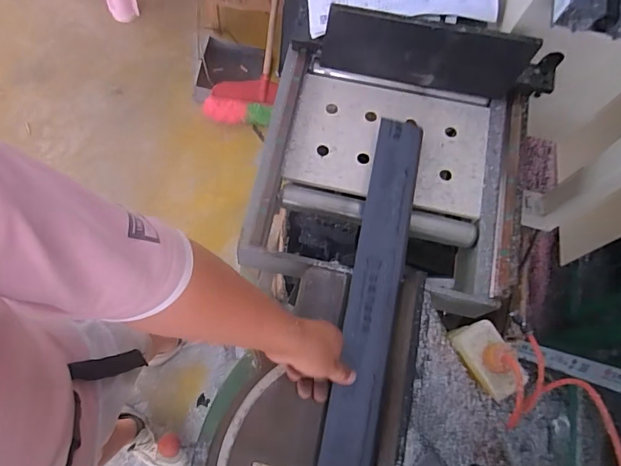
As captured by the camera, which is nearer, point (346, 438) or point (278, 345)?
point (278, 345)

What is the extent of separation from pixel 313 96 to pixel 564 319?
1.051 metres

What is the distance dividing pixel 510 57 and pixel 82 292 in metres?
0.686

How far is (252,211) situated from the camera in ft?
2.224

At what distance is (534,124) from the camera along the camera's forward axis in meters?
0.938

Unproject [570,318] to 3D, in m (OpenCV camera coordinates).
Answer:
(0.708, 0.243, 1.335)

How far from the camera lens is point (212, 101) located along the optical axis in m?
1.612

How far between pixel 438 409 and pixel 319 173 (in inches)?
15.24

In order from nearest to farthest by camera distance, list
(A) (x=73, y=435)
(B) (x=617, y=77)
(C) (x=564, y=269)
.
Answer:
(A) (x=73, y=435) → (B) (x=617, y=77) → (C) (x=564, y=269)

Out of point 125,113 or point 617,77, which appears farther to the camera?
point 125,113

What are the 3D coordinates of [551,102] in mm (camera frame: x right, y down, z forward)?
(422, -228, 894)

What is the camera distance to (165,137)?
1646 millimetres

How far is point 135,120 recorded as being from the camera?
168.0cm

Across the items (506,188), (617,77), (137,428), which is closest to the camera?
(506,188)

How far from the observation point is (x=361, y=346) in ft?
1.972

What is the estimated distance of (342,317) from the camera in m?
0.642

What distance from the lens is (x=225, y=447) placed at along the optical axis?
1.802ft

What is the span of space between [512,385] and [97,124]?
64.42 inches

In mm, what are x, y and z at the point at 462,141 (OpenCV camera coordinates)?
(237, -143, 778)

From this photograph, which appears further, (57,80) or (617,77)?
(57,80)

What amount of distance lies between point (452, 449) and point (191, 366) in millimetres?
952

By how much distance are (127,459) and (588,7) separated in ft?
4.511

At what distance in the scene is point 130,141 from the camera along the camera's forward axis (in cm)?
164.2
